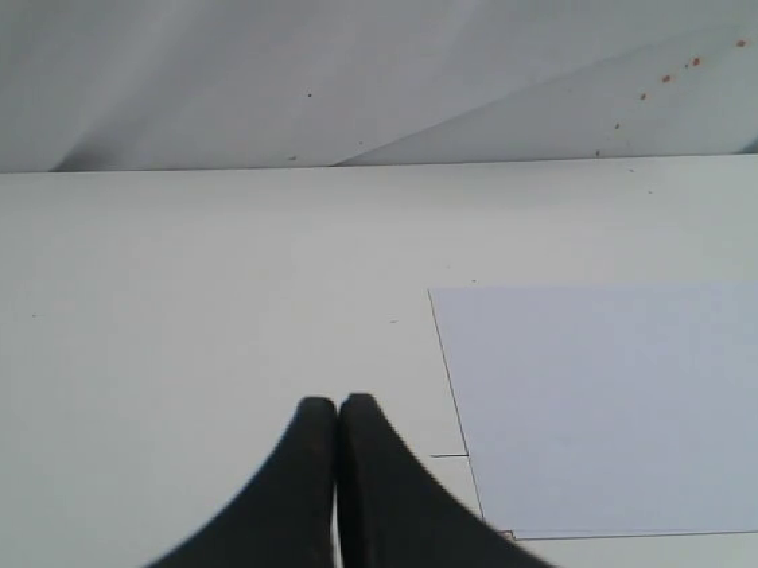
1. What left-right shift would put the TCP in line with the paper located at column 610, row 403?
a) right 6 in b) left 6 in
a)
2. The paper: still ahead of the fingertips after they advance 20 in in the direction they face?
a) No b) Yes
a)
